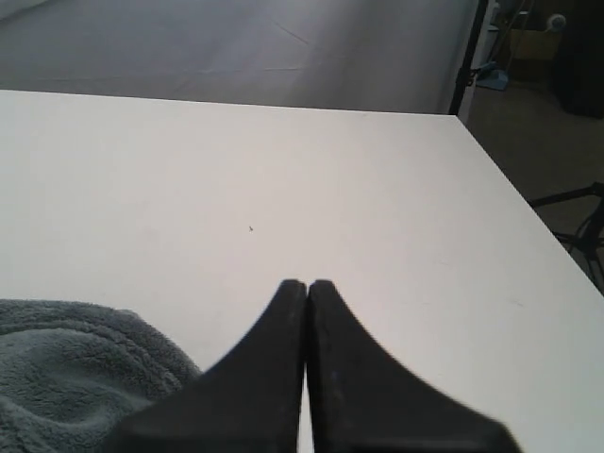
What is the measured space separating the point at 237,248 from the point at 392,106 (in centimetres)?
87.7

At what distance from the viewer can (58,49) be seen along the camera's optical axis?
1.036 metres

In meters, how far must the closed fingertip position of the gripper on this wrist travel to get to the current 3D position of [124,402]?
0.148

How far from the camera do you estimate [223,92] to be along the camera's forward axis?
44.47 inches

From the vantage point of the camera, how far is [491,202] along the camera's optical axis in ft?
1.701

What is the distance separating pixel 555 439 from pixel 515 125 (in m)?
2.667

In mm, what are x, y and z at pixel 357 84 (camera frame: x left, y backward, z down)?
(-138, -1144, -305)

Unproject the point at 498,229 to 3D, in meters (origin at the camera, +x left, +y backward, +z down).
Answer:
(-0.201, -0.476, 0.022)

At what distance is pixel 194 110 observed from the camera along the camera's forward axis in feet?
2.106

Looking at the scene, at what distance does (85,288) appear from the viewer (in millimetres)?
354

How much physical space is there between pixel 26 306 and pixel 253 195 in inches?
9.81

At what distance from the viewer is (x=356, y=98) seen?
45.73 inches

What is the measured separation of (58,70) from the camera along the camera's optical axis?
105.9cm

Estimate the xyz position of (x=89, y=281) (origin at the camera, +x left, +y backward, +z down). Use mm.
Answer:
(163, -360, 56)

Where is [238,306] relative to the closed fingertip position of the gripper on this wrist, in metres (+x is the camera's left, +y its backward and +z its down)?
(0.049, -0.234, 0.041)

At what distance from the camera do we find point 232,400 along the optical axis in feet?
0.205

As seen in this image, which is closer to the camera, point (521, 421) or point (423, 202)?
point (521, 421)

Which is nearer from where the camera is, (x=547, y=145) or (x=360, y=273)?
(x=360, y=273)

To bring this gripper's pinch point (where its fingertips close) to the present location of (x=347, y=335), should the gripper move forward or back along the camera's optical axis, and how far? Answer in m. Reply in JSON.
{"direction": "back", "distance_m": 0.033}

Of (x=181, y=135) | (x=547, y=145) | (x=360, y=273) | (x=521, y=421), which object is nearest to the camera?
(x=521, y=421)

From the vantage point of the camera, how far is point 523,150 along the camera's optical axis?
2396 millimetres

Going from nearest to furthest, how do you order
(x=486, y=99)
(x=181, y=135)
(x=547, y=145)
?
(x=181, y=135)
(x=547, y=145)
(x=486, y=99)

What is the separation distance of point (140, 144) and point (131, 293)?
0.805ft

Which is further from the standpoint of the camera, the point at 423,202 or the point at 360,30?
the point at 360,30

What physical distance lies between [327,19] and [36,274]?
885 millimetres

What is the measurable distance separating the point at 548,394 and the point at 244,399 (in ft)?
1.065

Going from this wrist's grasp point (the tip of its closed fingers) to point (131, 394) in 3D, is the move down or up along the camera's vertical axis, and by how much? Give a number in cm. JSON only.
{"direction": "down", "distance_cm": 6.1}
